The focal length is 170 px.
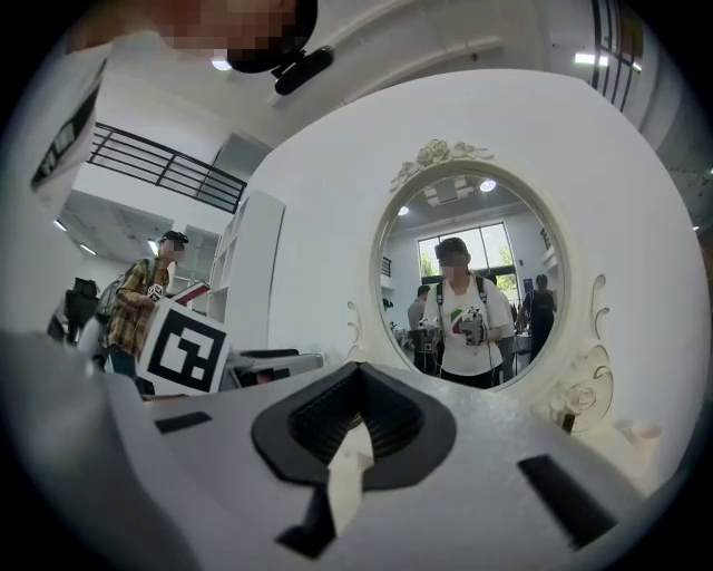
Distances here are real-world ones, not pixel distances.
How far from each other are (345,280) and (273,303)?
58.8 centimetres

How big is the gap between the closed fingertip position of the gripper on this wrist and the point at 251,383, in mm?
125

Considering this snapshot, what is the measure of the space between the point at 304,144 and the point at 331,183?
979mm

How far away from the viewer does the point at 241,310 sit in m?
0.826

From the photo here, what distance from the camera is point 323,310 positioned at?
0.607 metres

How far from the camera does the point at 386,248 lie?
1.631 ft

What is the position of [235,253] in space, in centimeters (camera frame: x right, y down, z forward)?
(-71.2, -15.6, 84.4)

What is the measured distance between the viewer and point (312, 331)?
62.8 centimetres

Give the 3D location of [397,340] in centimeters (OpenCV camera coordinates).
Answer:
(10.0, 15.5, 41.3)

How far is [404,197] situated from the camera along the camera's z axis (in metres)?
0.480

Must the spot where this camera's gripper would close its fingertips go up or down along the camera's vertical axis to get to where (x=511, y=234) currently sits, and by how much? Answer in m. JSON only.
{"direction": "up", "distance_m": 0.159}

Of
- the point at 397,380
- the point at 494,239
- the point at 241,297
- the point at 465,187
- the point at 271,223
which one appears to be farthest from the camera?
the point at 271,223

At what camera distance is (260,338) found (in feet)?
2.877

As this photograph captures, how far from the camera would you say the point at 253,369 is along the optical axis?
0.143 meters

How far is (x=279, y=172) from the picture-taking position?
155.3 centimetres

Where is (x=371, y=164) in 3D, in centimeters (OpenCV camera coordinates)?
(5.3, -46.5, 59.4)

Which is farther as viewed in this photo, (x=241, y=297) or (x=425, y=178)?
(x=241, y=297)

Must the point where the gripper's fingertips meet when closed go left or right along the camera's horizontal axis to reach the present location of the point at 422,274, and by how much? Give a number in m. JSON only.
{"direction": "right", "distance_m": 0.173}

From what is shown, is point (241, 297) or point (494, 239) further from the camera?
point (241, 297)

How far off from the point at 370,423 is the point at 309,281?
66.0 centimetres

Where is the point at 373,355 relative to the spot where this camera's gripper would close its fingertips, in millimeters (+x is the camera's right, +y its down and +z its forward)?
(48, 145, 316)

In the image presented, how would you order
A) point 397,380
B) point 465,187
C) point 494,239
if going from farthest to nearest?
1. point 465,187
2. point 494,239
3. point 397,380

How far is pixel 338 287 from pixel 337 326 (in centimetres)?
13.3

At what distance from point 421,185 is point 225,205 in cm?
387.6

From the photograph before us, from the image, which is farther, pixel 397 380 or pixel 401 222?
pixel 401 222

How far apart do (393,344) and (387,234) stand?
316 millimetres

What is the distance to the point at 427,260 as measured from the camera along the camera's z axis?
417 millimetres
